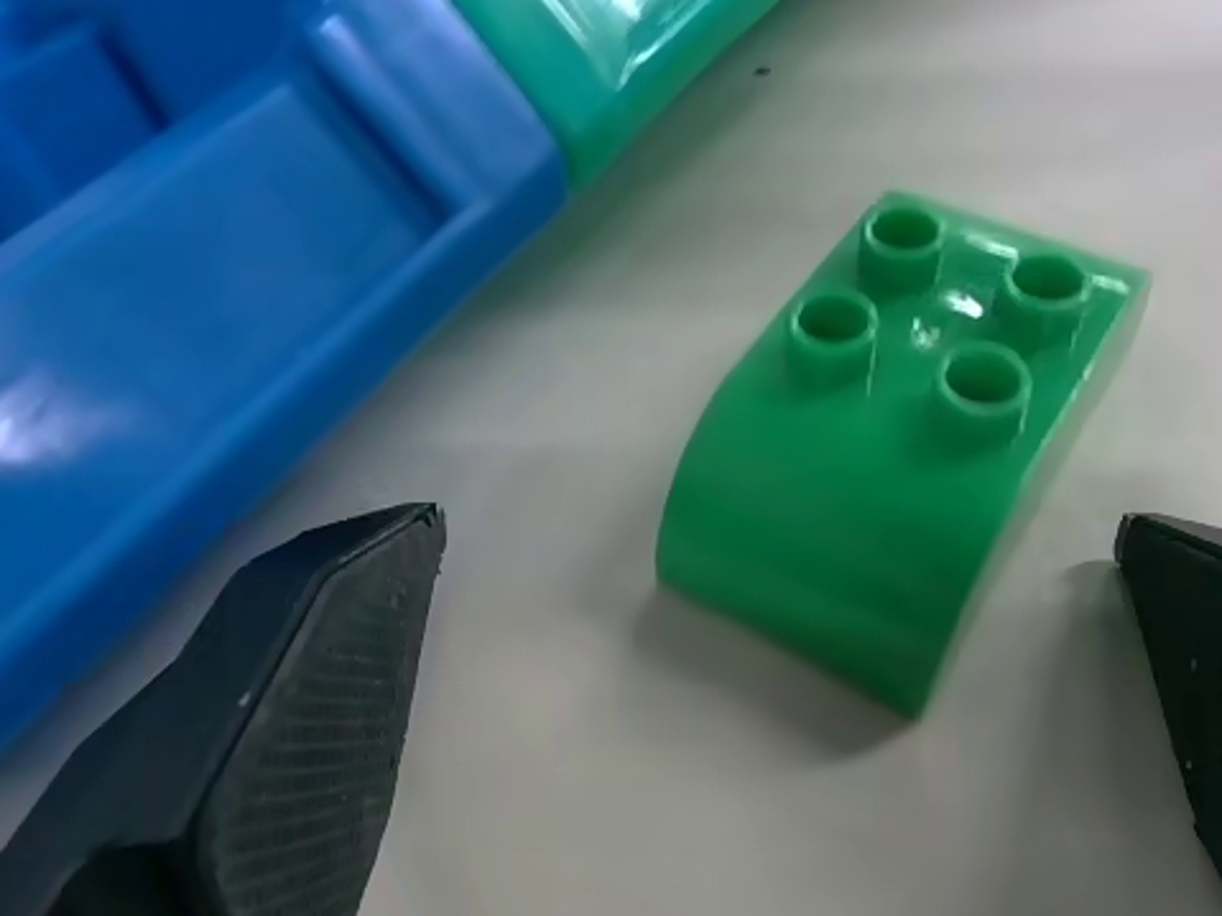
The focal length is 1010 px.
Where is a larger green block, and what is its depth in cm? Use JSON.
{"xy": [871, 452], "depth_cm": 9.3}
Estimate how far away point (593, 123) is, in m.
0.106
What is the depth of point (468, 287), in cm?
9.9
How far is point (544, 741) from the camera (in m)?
0.096
